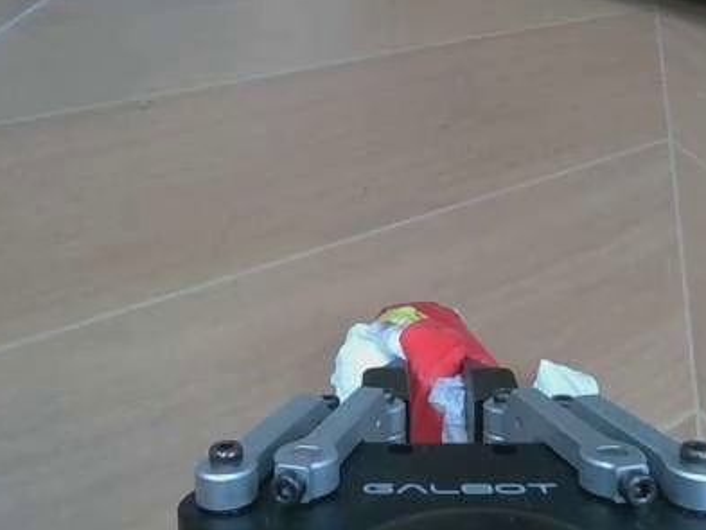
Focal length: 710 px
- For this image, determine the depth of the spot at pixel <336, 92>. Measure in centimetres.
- 41.2 centimetres.
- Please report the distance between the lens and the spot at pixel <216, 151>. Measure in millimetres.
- 364 millimetres.
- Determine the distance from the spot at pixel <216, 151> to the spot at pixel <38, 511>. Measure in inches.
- 7.5 inches.
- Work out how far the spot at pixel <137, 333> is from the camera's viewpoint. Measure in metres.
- 0.283 metres.
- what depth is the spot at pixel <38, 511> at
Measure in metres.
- 0.233 metres.
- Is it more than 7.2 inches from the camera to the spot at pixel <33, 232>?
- Yes.
